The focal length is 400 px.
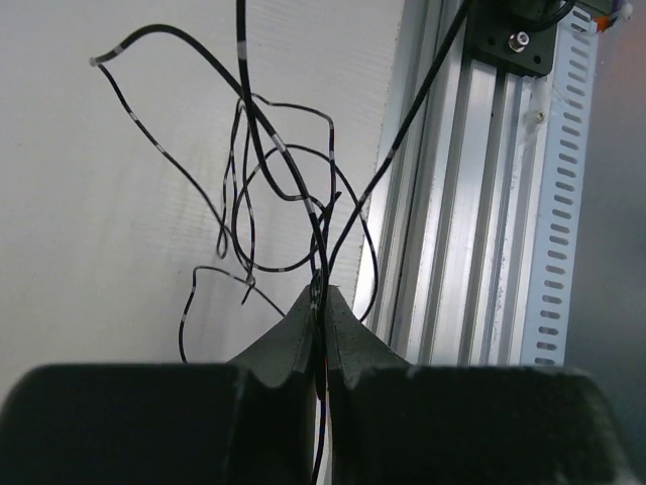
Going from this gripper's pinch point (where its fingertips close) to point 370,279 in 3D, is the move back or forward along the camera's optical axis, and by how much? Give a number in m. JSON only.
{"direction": "forward", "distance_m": 0.102}

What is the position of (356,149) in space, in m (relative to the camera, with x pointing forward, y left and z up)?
(0.252, -0.020, 0.064)

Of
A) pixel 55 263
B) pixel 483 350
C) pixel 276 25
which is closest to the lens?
pixel 55 263

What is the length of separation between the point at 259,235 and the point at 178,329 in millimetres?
69

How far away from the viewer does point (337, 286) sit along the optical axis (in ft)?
0.80

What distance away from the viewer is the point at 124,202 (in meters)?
0.21

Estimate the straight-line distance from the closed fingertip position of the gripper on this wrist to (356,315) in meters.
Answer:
0.10

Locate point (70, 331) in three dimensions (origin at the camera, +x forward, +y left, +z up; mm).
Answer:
(201, 131, -43)

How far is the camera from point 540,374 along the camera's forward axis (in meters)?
0.03

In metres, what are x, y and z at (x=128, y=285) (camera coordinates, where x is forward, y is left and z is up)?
(0.210, 0.105, -0.019)

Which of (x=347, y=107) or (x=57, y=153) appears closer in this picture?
(x=57, y=153)

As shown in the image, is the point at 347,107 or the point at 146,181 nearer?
the point at 146,181

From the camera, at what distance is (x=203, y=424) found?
30 mm

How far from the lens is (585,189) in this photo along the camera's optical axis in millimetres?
305

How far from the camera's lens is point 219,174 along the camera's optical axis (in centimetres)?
22.7

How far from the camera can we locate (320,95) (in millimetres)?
247

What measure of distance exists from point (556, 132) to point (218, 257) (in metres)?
0.27

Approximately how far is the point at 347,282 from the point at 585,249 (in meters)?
0.20

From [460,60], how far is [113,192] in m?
0.24

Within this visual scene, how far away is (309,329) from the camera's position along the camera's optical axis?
0.324 feet

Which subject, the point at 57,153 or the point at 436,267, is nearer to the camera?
the point at 57,153

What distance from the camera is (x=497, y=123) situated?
11.23 inches

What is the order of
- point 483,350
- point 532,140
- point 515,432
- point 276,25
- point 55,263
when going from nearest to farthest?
point 515,432, point 55,263, point 276,25, point 483,350, point 532,140

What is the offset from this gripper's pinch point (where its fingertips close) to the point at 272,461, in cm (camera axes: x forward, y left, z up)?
(-10.2, 0.5, -0.8)

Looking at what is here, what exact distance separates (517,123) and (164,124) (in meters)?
0.24

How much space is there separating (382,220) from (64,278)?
0.18 meters

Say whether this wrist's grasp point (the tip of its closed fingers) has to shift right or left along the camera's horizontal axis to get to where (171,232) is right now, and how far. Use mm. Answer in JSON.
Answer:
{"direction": "left", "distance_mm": 84}
